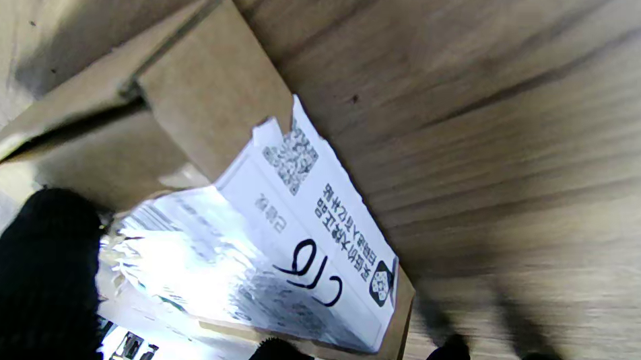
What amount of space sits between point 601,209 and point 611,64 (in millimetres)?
34

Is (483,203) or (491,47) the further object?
(483,203)

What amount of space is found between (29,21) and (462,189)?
12.5 centimetres

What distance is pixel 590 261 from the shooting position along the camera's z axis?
0.288 ft

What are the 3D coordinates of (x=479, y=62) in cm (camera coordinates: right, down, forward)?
(2.7, -2.0, 6.4)

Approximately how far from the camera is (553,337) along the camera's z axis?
12.0 centimetres

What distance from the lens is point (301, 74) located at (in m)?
0.08

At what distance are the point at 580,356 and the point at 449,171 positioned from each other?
97 millimetres

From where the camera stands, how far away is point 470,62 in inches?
2.57

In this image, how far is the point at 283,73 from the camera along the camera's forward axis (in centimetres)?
8.2

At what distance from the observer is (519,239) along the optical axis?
0.09m

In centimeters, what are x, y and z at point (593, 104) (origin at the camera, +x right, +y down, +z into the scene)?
(4.6, -1.3, 6.2)

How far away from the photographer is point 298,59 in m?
0.08

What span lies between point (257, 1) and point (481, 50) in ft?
0.14

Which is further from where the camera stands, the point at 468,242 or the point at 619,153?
the point at 468,242

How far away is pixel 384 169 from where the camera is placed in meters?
0.09

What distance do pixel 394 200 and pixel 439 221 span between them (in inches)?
0.53

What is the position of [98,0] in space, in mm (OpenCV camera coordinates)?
(-52, -42, 90)

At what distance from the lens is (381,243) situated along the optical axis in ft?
0.32

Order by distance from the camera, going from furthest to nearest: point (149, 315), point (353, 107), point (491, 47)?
point (149, 315), point (353, 107), point (491, 47)

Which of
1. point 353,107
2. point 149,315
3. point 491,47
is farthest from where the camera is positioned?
point 149,315

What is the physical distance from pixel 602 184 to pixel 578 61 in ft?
0.09

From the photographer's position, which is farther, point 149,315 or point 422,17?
point 149,315
